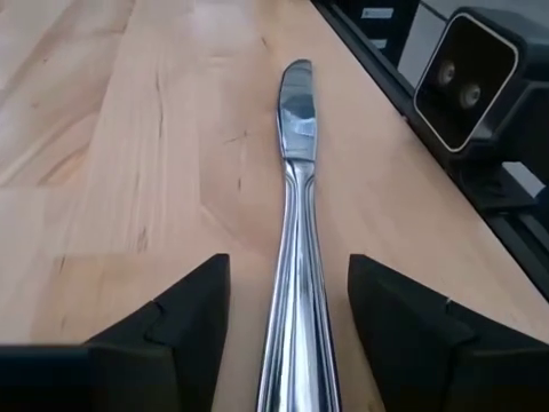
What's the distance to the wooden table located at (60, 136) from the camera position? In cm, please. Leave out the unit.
14.7
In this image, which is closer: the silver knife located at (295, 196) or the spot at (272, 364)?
spot at (272, 364)
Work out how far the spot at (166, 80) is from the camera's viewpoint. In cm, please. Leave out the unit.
18.3
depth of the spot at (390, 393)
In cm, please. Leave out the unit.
8.1
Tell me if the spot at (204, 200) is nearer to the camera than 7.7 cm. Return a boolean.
false
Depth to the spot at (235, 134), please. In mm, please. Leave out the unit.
155
